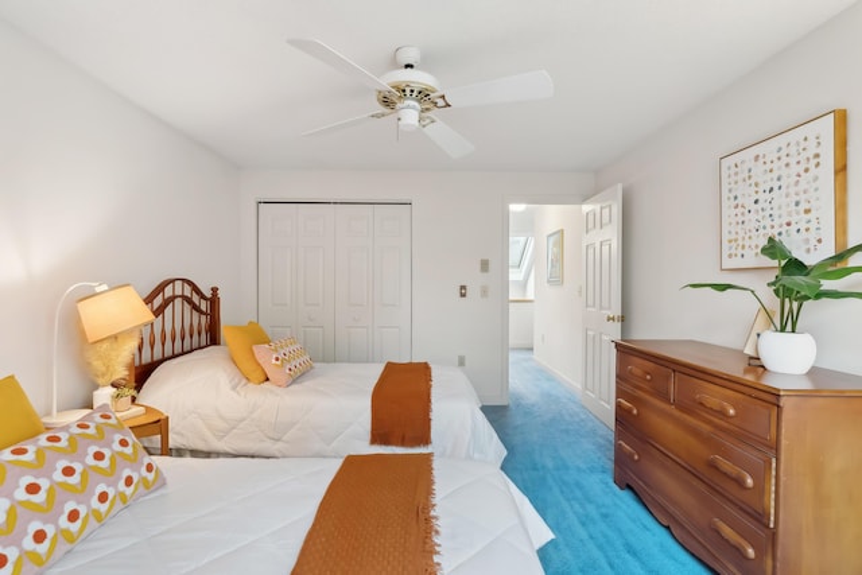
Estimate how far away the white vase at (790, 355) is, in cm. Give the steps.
Endpoints: (757, 352), (817, 352)
True size ≈ 23.8 cm
Size in pixels = 817 - 757 = 60 px
Focal length ≈ 400 px
Depth = focal length × true size / size in pixels = 400 × 23.8 / 60 = 158.7 cm
